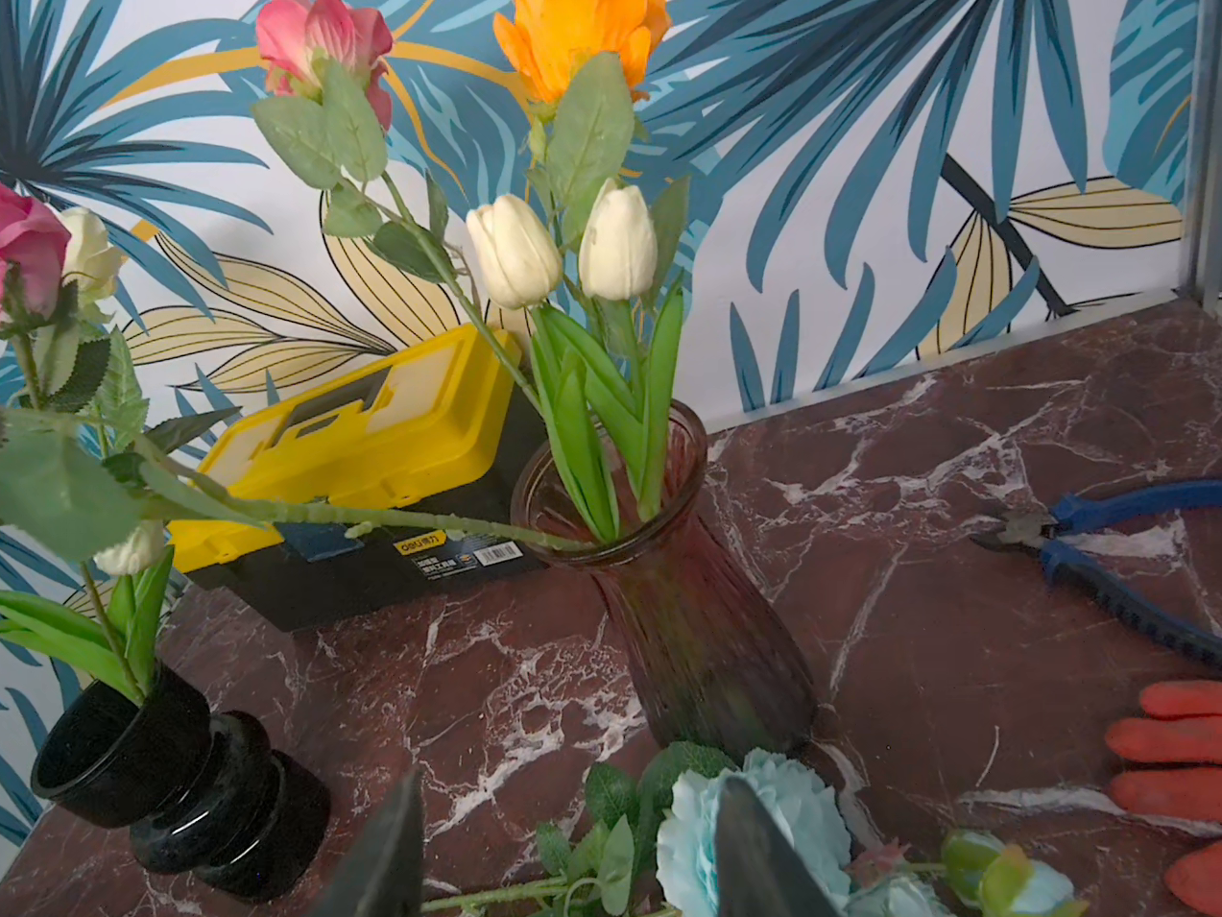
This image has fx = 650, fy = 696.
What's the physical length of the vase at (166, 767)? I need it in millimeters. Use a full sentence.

The estimated length of the vase at (166, 767) is 201mm.

